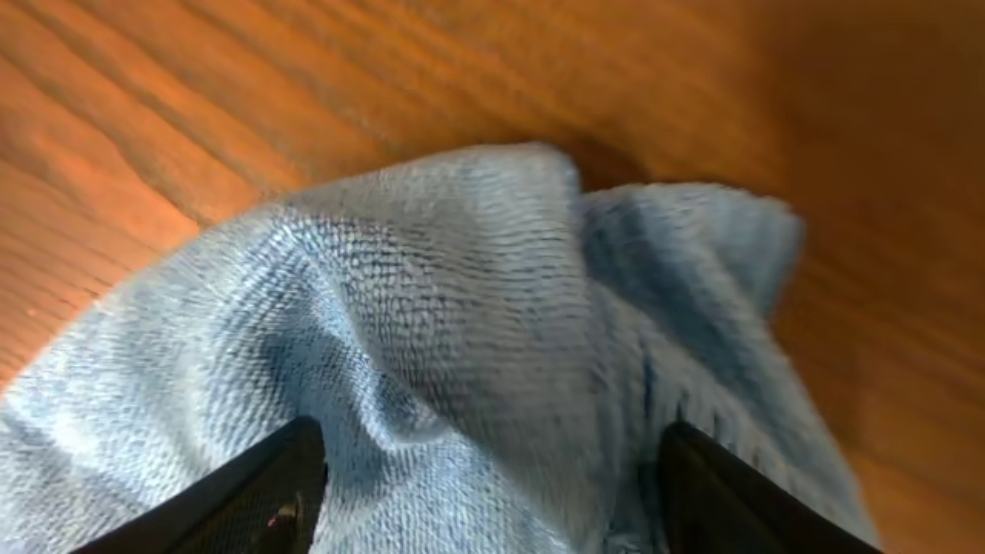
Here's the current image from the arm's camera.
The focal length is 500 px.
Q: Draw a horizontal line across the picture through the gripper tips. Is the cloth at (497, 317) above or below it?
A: above
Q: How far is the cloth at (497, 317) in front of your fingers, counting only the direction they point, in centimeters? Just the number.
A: 1.3
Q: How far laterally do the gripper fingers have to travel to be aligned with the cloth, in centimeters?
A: 0.2 right
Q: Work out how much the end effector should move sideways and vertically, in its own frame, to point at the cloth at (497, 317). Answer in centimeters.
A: 0.2 right, then 2.3 up
